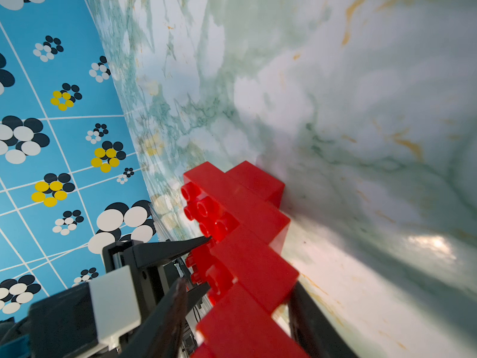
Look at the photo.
(1) Lateral offset, tool tip to the stepped lego assembly at [250, 217], in cm? Use signs: + is right.
Solution: 0.9
(2) Distance the end effector must still advance to draw level with the stepped lego assembly at [250, 217], in cm?
Solution: 1.7
(3) In the wrist camera, up or down from the end effector centerline, how far is the stepped lego assembly at [250, 217], in cm? Positive means up.
Solution: 2.7
